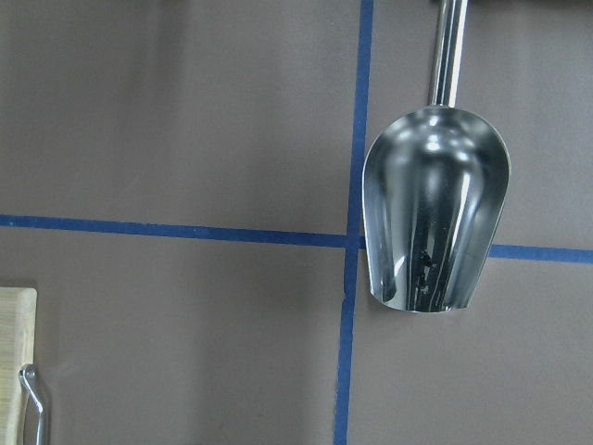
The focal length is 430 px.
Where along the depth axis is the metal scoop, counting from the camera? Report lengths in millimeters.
301
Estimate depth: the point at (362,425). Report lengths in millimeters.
326
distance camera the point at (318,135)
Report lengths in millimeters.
342
